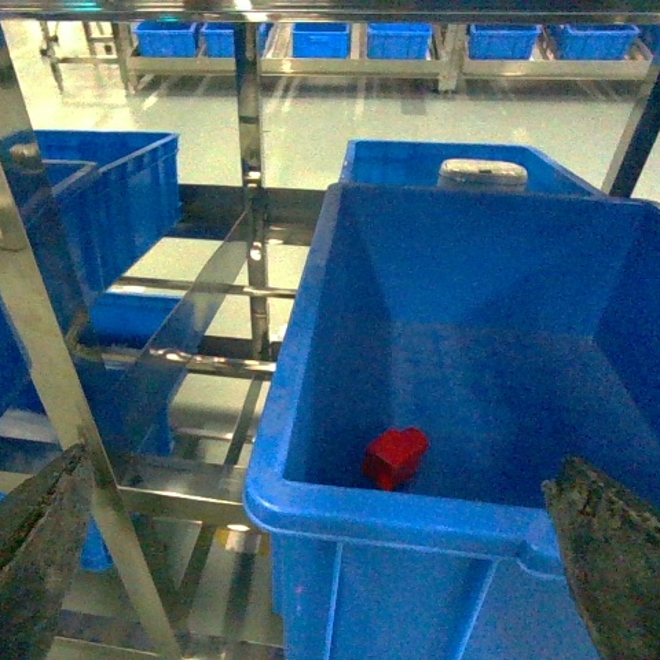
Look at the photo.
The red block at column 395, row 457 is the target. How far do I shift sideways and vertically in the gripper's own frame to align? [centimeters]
To center the red block at column 395, row 457 on the tool axis, the gripper moves 9.0 cm right and 23.8 cm down.
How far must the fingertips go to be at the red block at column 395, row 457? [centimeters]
The fingertips are 36.8 cm from the red block at column 395, row 457.
